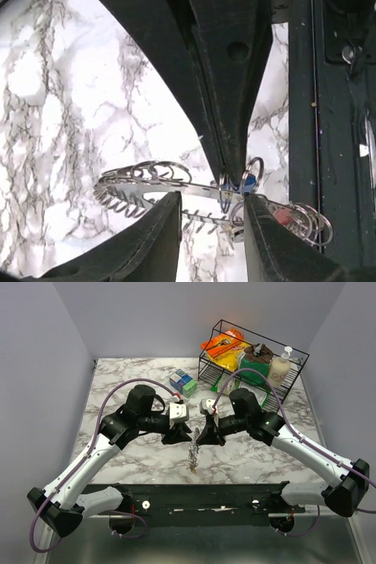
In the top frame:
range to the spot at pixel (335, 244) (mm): 397
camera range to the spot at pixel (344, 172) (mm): 425
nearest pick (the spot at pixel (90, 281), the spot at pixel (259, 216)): spot at pixel (90, 281)
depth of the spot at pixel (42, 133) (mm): 469
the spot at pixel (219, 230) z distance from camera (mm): 412
